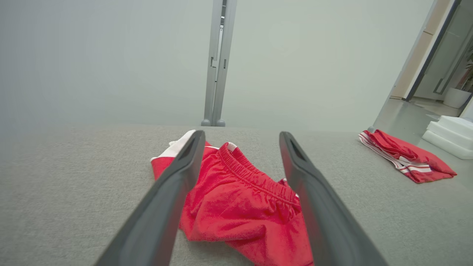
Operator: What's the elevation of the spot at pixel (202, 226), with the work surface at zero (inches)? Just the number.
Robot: 1.9
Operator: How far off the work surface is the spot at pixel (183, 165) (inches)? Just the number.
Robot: 6.7
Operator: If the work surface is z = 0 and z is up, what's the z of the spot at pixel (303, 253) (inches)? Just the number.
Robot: 1.9
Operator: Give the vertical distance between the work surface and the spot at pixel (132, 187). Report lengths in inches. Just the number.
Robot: 0.0
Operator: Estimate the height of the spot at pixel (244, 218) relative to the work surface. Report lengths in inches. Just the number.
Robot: 1.9
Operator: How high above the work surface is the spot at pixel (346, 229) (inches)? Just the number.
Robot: 6.9
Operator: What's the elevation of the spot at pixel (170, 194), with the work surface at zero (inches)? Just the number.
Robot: 6.5
